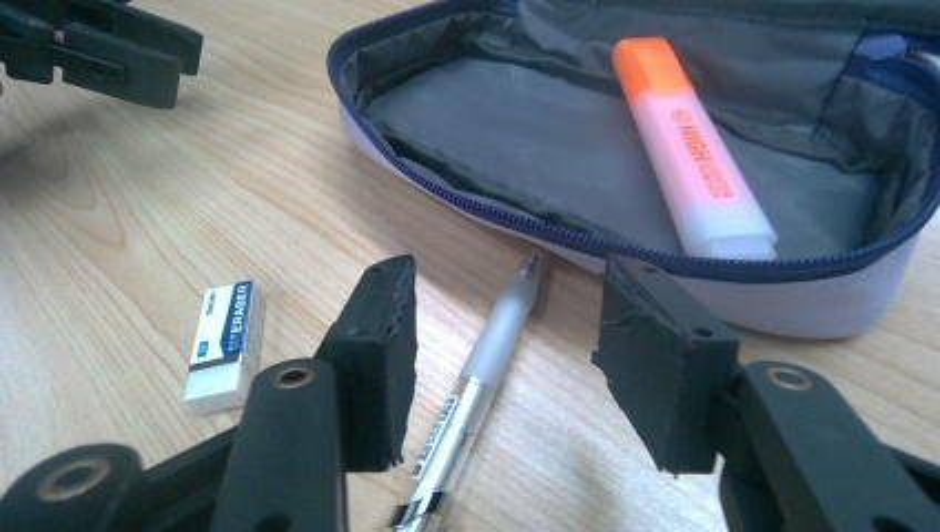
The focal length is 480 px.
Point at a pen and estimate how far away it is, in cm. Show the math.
Position in the image: (479, 386)
Opposite edges: (454, 388), (491, 404)
Size in pixels = √((491 − 454)² + (404 − 388)²) = 40 px
Physical size ≈ 1.1 cm
Distance = focal length × physical size ÷ size in pixels = 480 × 1.1 ÷ 40 = 13.2 cm
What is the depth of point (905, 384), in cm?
13.1
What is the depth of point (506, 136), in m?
0.210
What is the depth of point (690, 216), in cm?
15.0
